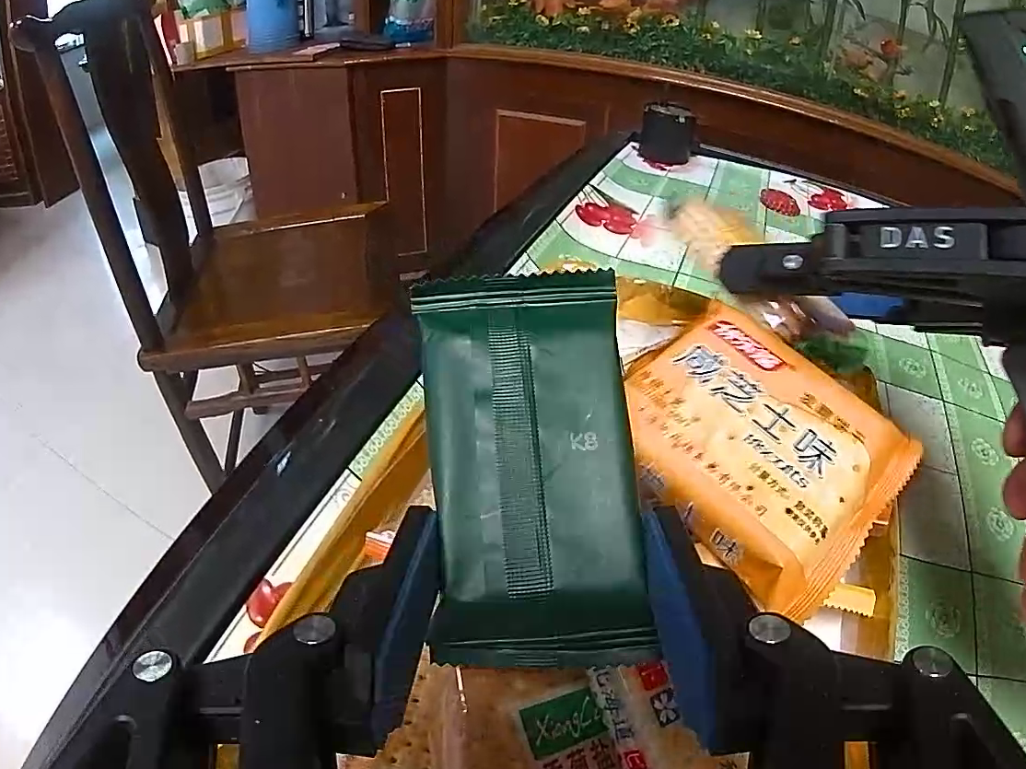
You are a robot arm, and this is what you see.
For the log: distance between the shallow yellow tray at [850, 599] and the bench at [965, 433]? Tell me briefly. -> About 20 cm apart.
Based on this photo, what's the distance between the dark wooden chair at [201, 249] and the dark green foil snack packet at [528, 451]? Tell me briefly. -> Somewhere around 104 cm.
Before I pick it up, is the dark green foil snack packet wider than 2 cm? Reply YES or NO. -> YES.
Is it the dark wooden chair or the bench that's farther from the camera? Tell me briefly. -> The dark wooden chair, I'd say.
How far does the camera sit from the dark green foil snack packet? Answer in a sentence. -> I'd estimate 12 cm.
